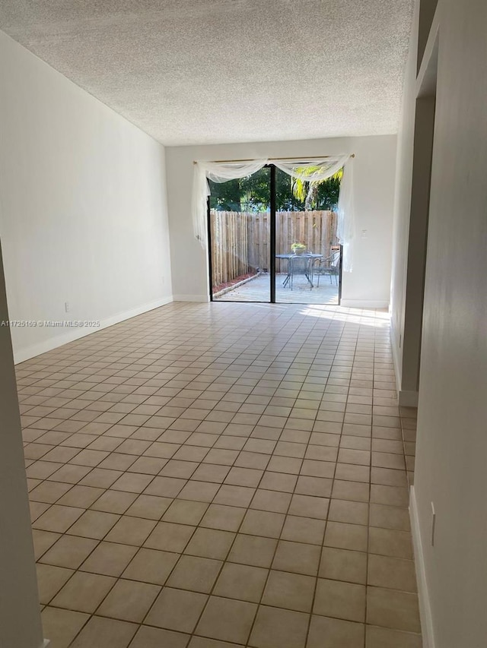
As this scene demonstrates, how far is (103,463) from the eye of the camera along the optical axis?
2443 mm

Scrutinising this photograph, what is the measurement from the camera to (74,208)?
5.05 m

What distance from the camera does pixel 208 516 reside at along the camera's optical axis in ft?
6.47

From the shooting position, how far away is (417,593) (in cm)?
152

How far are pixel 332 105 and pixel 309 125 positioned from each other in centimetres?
85

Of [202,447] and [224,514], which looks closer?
[224,514]

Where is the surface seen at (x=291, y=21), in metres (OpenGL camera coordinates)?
(0.35, 2.26, -3.49)

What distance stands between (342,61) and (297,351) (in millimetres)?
2692

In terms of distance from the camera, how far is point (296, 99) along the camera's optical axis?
205 inches

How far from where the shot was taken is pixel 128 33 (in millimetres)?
3699

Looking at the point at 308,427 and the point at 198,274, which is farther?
the point at 198,274

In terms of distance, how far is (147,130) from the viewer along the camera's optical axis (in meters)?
6.61

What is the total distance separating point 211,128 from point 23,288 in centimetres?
356

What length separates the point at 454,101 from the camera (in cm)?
120

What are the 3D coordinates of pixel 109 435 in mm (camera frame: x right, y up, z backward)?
(-793, -661, -2766)

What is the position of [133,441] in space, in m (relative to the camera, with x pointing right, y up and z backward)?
(-0.63, -0.67, -2.67)

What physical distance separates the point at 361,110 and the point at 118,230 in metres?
3.35

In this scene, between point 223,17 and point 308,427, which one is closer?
point 308,427

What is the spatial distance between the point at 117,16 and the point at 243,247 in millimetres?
4606

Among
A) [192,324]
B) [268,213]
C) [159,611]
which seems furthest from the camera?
[268,213]

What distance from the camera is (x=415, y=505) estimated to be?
1867 mm

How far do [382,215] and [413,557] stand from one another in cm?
602

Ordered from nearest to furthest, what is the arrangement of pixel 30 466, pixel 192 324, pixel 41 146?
pixel 30 466, pixel 41 146, pixel 192 324
